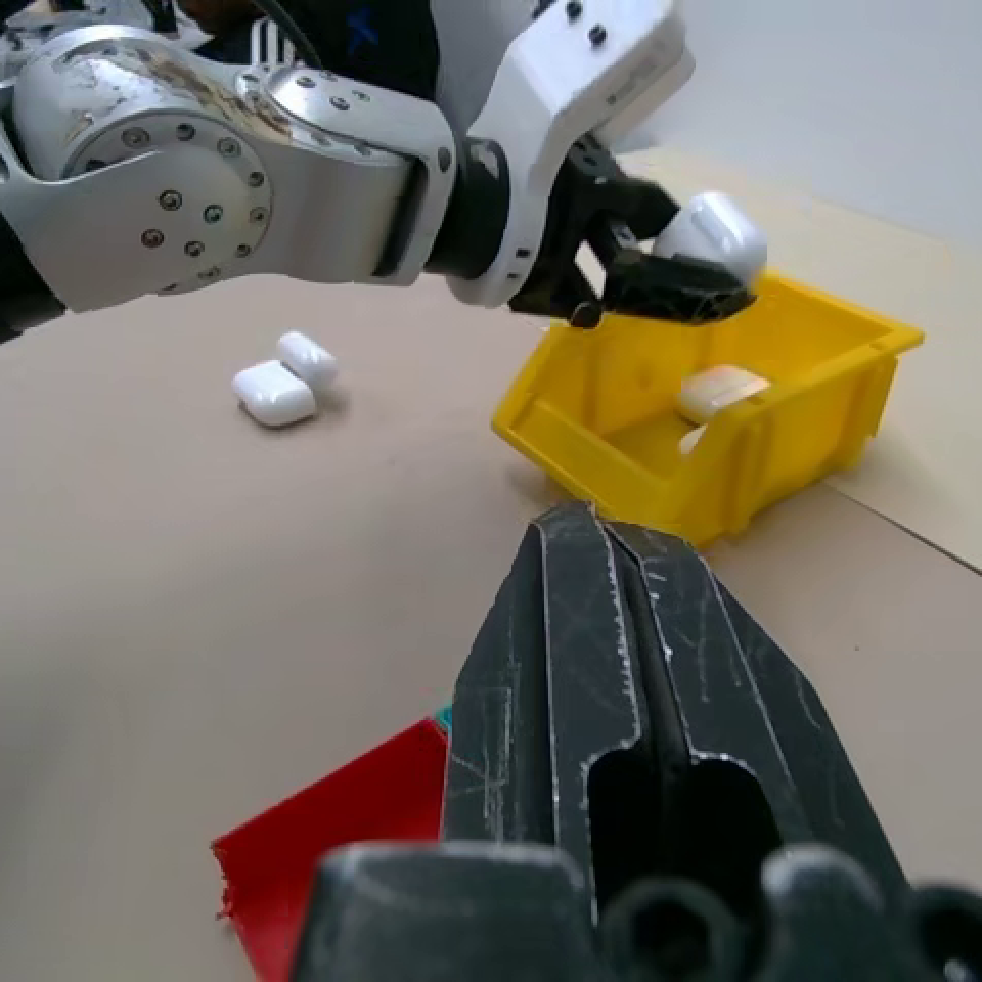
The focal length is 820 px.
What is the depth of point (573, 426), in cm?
37.2
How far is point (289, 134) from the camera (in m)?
0.240
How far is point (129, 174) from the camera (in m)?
0.215
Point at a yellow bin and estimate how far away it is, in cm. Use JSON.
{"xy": [612, 410], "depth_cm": 43.3}
